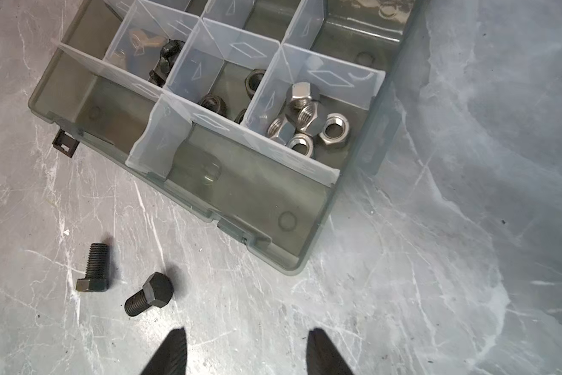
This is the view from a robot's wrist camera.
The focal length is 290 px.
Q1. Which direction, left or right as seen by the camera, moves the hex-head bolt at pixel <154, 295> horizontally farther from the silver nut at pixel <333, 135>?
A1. Left

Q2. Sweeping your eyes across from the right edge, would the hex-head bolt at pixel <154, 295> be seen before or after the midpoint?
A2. After

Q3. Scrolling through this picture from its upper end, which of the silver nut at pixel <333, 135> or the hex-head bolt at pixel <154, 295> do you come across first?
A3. The silver nut

